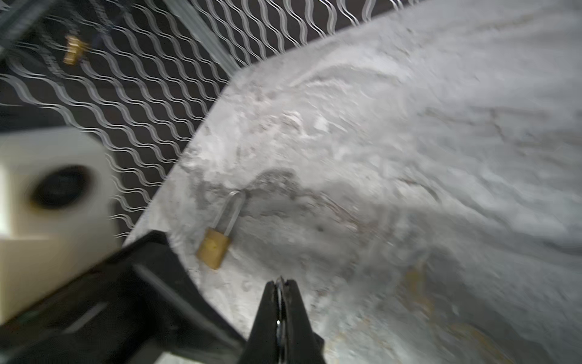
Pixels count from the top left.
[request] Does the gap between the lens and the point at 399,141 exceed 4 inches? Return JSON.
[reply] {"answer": true}
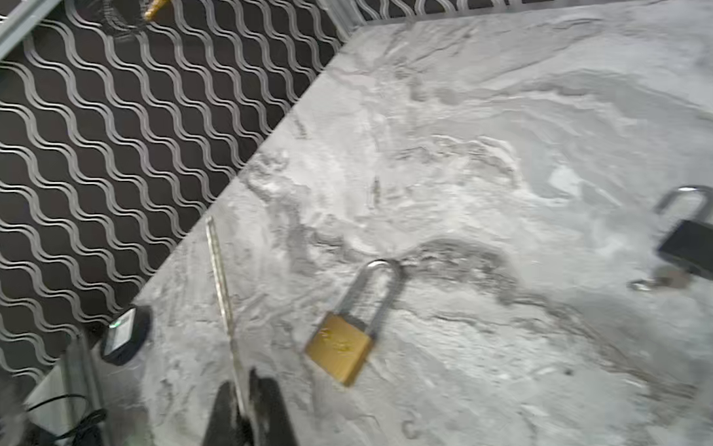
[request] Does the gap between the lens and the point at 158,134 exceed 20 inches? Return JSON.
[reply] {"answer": true}
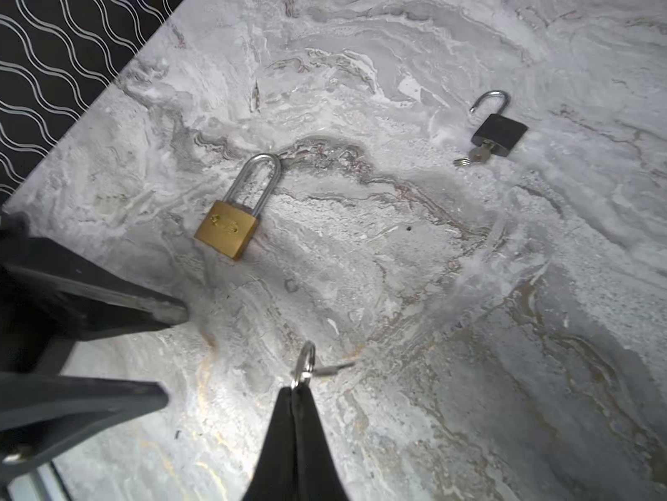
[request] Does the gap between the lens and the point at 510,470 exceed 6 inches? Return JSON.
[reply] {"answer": true}
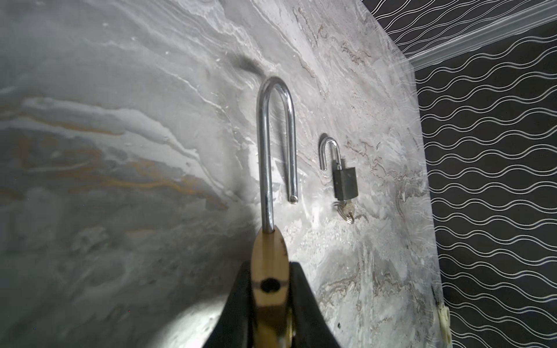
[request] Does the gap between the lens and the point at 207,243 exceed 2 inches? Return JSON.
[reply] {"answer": true}
